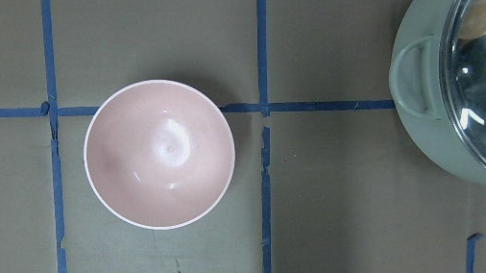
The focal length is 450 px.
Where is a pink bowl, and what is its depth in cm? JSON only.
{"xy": [158, 155], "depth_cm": 50.2}
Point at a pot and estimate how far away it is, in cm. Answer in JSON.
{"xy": [466, 68], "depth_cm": 46.4}
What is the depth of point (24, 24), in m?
0.494
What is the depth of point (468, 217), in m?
0.519
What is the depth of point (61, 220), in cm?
51.7
